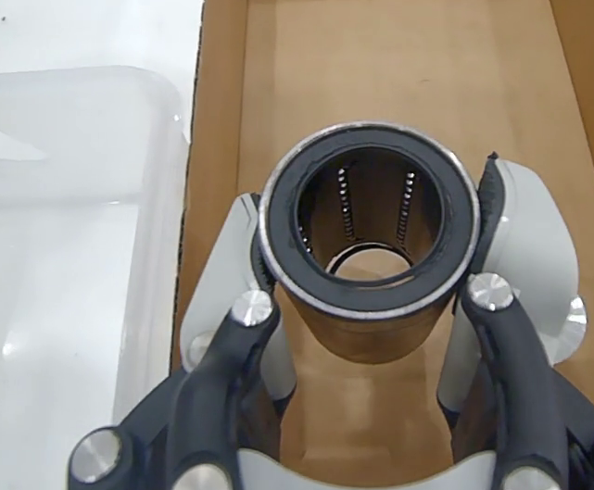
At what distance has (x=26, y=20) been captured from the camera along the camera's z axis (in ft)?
1.01

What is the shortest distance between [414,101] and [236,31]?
4.35 inches

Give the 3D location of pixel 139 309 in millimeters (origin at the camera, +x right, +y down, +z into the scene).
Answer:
(-45, 18, 141)

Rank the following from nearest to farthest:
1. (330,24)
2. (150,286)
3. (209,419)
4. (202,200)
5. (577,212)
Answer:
(209,419)
(150,286)
(202,200)
(577,212)
(330,24)

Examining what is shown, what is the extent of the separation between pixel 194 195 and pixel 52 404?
13.2 centimetres

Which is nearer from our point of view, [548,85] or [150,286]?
[150,286]

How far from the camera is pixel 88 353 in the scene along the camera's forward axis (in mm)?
242

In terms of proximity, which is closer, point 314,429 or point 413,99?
point 314,429

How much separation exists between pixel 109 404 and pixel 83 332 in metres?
0.04

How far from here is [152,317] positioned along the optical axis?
0.14m

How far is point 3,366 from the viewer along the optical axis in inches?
9.73

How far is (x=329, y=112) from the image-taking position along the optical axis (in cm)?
25.4

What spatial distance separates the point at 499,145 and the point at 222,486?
8.93 inches

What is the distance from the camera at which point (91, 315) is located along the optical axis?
0.25 m

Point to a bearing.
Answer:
(365,330)

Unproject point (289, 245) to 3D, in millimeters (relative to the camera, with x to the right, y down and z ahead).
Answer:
(-2, 0, 106)

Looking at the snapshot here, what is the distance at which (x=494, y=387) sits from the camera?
0.240 ft

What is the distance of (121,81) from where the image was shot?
161 millimetres
